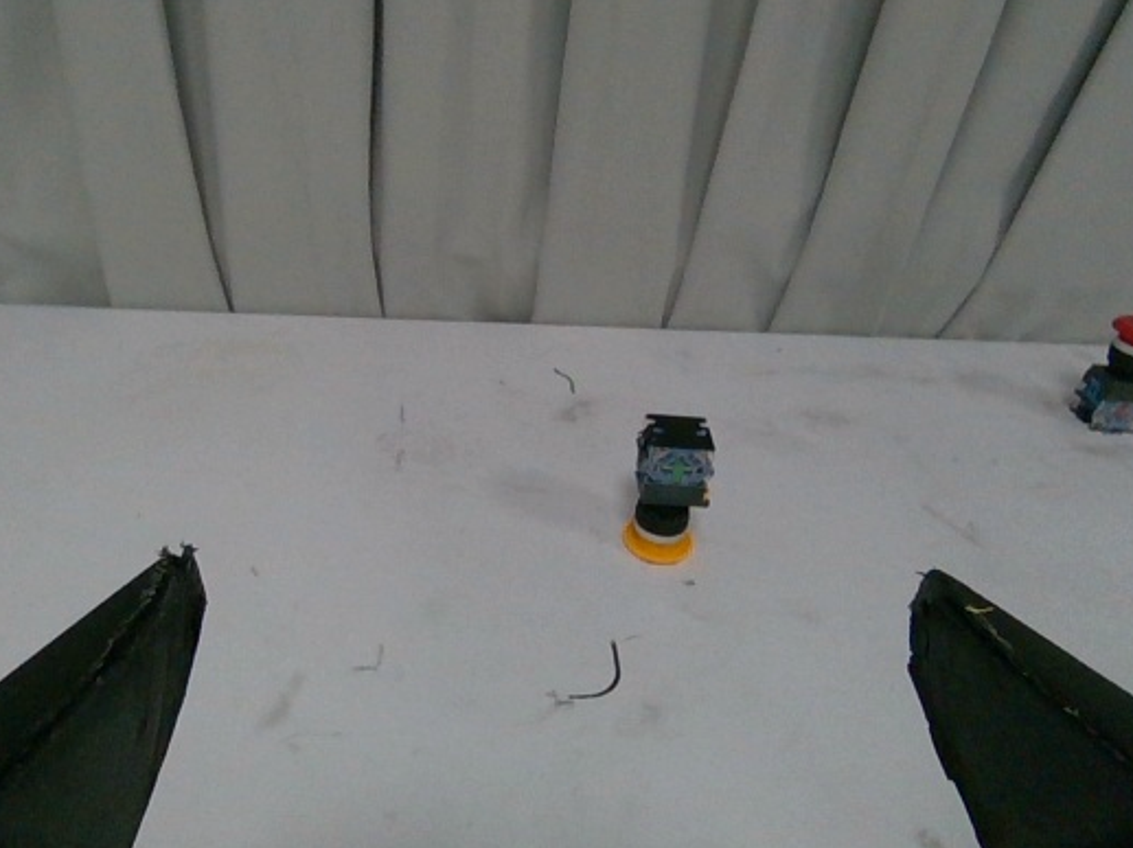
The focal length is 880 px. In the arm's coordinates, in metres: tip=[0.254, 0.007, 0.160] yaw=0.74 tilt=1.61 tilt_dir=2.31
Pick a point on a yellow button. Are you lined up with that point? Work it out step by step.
Yellow button: pixel (667, 487)
Where the gripper would land, going straight down: below the picture
Error right in the picture: about 0.103 m
Error up in the picture: about 0.294 m
Picture right, in the arm's axes = (cos(yaw), sin(yaw)) = (cos(0.74), sin(0.74)) = (0.738, 0.674)
Picture up, in the arm's axes = (-sin(yaw), cos(yaw)) = (-0.674, 0.738)
Move = error right * picture right + error up * picture up = 0.103 * (0.738, 0.674) + 0.294 * (-0.674, 0.738) = (-0.122, 0.286) m
New position = tip + move = (0.254, 0.007) + (-0.122, 0.286) = (0.132, 0.293) m
Distance to move = sqrt((-0.122)^2 + 0.286^2) = 0.311 m
Lined up (within 0.02 m)? 0.311 >= 0.02, so no
